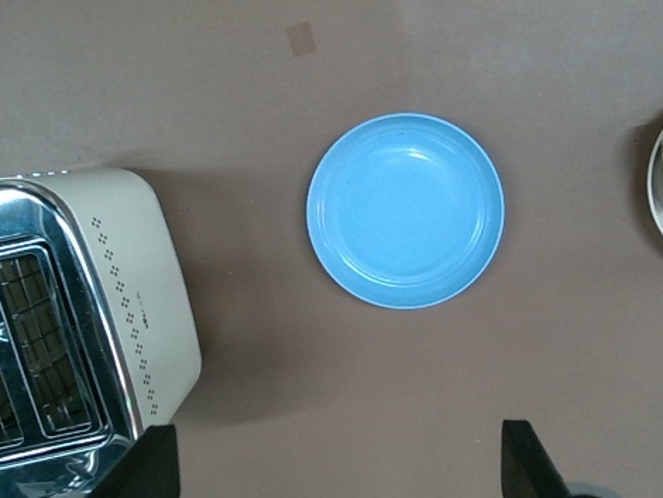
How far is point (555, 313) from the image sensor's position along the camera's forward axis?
0.58m

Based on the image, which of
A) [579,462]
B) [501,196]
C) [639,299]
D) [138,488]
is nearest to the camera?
[138,488]

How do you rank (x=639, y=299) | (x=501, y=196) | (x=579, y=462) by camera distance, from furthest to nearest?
(x=579, y=462) → (x=639, y=299) → (x=501, y=196)

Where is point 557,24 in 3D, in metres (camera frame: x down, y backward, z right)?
(-0.227, -0.524, 0.228)

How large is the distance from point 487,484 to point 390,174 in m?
0.38

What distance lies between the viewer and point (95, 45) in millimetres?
554

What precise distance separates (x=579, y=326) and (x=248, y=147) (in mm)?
405

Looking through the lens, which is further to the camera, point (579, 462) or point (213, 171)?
point (579, 462)

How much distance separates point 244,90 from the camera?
1.818ft

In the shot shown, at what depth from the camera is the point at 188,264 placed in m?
0.59

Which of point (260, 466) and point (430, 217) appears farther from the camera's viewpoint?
point (260, 466)

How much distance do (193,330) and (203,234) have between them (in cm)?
10.0

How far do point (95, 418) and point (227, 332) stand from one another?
7.44 inches

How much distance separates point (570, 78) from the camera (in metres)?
0.53

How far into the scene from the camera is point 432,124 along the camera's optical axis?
0.53 meters

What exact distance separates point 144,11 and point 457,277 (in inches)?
16.23

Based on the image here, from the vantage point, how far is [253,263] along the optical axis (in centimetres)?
58.9

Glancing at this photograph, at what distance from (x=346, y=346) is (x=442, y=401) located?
12.6 cm

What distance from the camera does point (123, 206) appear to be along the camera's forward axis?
487 mm

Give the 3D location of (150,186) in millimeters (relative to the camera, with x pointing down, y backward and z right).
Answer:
(-63, -562, -181)

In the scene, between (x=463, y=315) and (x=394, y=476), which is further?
(x=394, y=476)

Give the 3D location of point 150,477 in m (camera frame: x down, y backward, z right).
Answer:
(0.055, -0.137, -0.043)

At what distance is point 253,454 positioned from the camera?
634 mm
